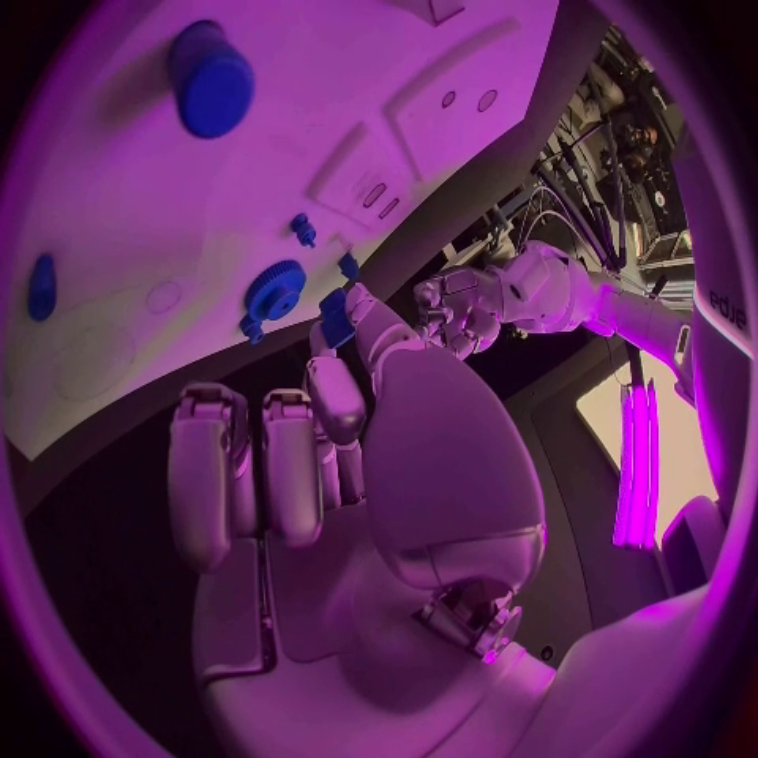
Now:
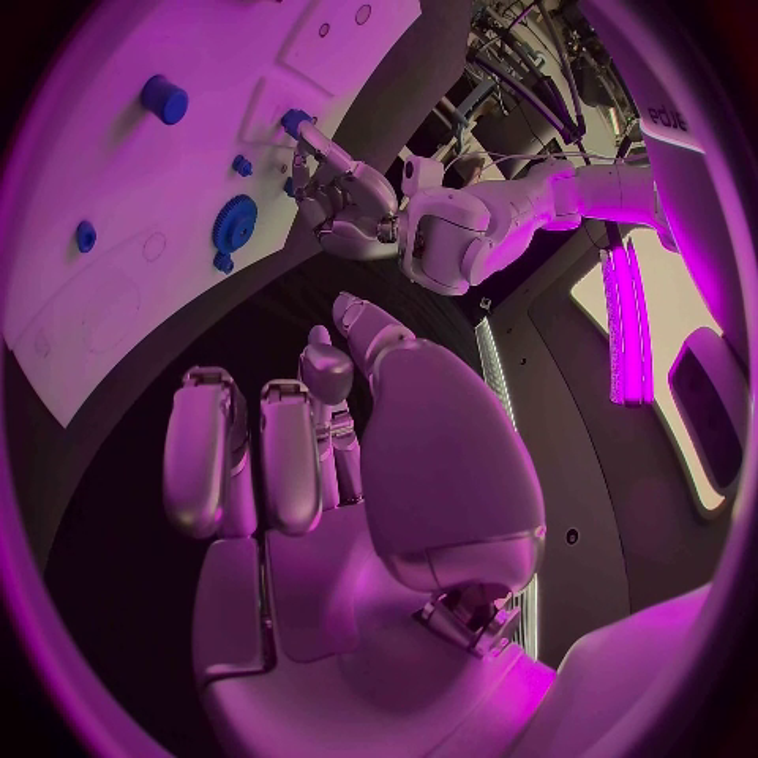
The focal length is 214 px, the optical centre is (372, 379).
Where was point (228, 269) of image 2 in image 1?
[256, 337]
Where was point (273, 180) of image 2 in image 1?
[333, 255]
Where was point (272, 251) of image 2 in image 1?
[305, 320]
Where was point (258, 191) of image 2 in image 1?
[312, 263]
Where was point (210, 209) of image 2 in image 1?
[250, 267]
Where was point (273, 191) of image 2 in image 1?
[329, 267]
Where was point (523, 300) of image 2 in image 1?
[528, 403]
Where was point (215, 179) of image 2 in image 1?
[264, 232]
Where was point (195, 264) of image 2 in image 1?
[214, 322]
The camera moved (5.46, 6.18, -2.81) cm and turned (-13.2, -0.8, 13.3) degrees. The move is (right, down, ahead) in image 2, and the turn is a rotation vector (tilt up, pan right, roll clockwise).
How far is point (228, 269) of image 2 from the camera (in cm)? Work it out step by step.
Match in image 1: (256, 337)
Lens distortion: too large to triangulate
Depth by eye ≈ 21.4 cm
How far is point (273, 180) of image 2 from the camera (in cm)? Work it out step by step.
Match in image 1: (333, 255)
Lens distortion: too large to triangulate
Depth by eye ≈ 20.7 cm
